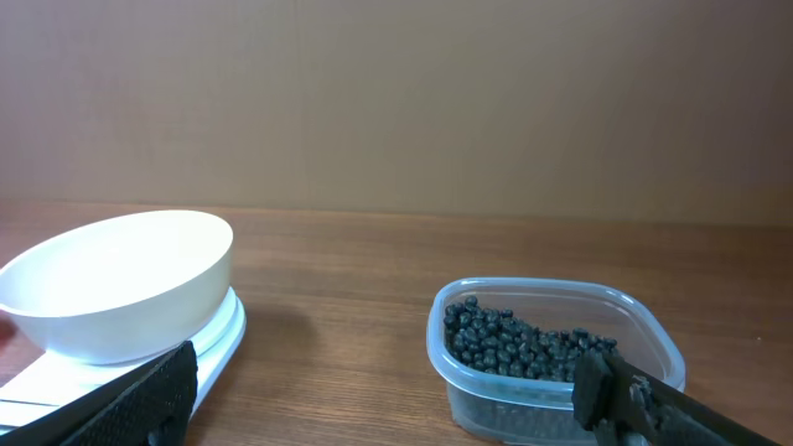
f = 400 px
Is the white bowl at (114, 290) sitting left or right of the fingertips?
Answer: From what I can see, left.
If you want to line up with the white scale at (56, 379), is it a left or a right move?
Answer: Looks like left.
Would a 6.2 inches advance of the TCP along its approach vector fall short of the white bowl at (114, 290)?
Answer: yes
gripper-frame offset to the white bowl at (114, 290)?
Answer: The fingertips will meet the white bowl at (114, 290) after a gripper-frame move of 259 millimetres to the left, 140 millimetres down and 236 millimetres forward.
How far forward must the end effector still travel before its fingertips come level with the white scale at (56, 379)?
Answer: Something like 155 millimetres.
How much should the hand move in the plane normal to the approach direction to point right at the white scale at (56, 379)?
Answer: You'd move 260 millimetres to the left and 167 millimetres down.
